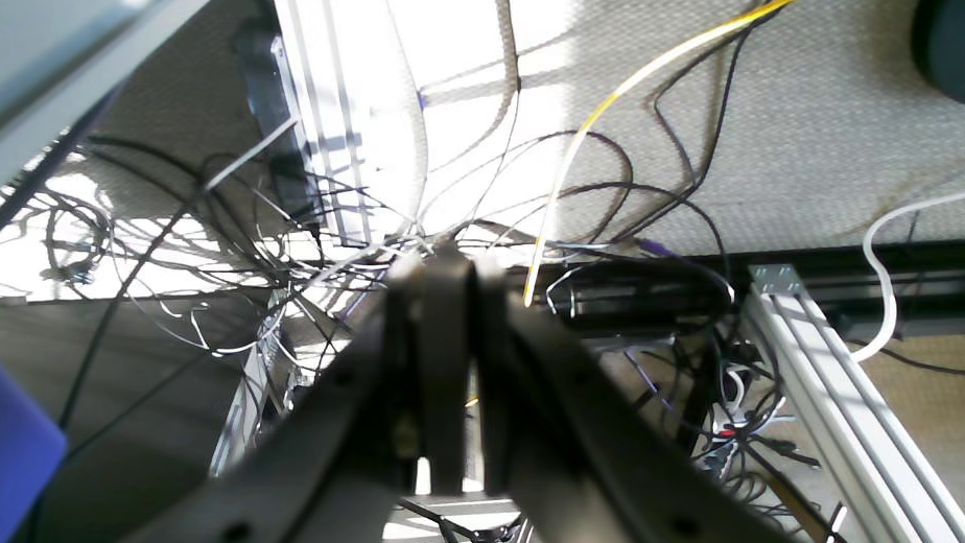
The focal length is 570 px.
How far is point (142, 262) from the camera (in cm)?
79.3
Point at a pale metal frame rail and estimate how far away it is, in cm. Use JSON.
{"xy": [827, 386], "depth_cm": 61.3}
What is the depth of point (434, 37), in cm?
59.6
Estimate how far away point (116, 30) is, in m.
0.189
